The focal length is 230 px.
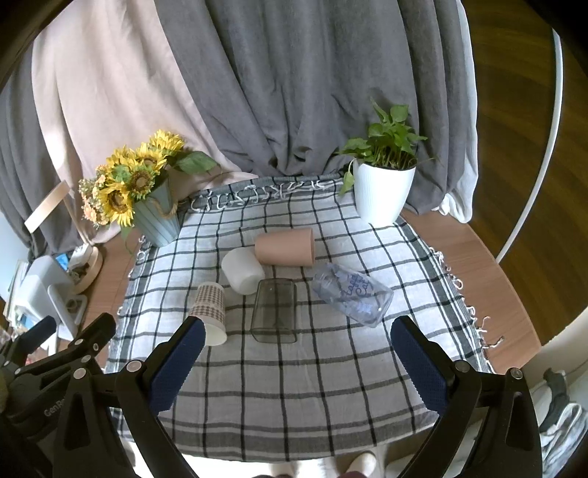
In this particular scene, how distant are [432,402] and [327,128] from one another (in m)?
0.538

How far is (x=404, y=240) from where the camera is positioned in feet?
1.522

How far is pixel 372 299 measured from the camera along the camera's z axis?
0.995ft

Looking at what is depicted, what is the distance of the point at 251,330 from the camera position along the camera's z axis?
35.3 centimetres

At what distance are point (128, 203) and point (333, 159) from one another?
0.509m

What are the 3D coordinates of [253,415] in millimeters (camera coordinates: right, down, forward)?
(-62, 230, 257)

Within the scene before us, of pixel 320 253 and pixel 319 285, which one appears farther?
pixel 320 253

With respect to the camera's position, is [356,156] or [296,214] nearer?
[356,156]

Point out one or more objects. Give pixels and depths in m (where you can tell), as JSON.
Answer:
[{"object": "white cup", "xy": [243, 270], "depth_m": 0.371}, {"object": "white pot", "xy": [382, 191], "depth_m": 0.427}, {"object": "pink cup", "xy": [284, 246], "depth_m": 0.403}, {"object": "blue pot", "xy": [147, 195]}, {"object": "dark clear tumbler", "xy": [274, 310]}]

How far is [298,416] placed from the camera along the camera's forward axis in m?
0.253

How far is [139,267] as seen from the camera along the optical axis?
0.473 meters

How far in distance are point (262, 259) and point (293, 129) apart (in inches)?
13.04

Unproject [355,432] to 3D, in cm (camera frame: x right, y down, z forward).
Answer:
(7.9, 24.3, 22.9)

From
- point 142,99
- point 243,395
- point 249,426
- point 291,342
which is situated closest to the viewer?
point 249,426

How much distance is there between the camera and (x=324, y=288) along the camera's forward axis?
344 mm

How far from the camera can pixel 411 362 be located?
83 mm

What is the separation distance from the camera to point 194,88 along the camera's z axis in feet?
1.342

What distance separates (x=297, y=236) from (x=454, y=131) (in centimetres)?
43.2
